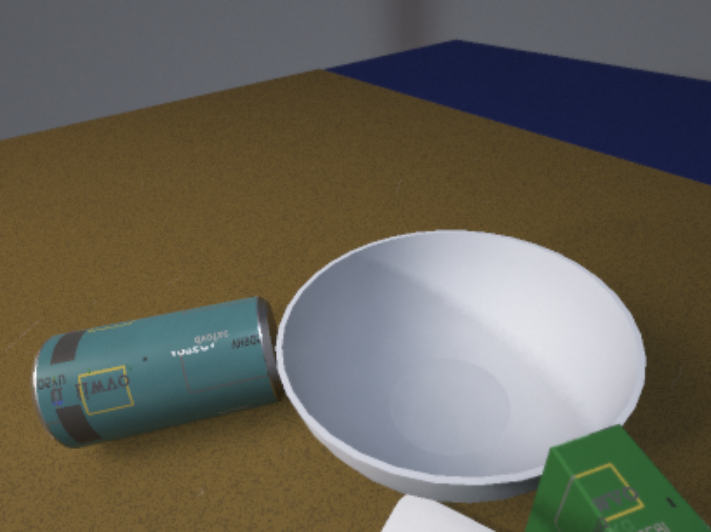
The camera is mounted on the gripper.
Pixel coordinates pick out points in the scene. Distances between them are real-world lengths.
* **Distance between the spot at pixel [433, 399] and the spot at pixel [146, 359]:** 0.16 m
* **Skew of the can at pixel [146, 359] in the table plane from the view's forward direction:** 83°
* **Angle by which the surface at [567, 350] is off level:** 56°
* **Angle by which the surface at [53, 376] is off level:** 32°
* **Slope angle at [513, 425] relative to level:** 13°
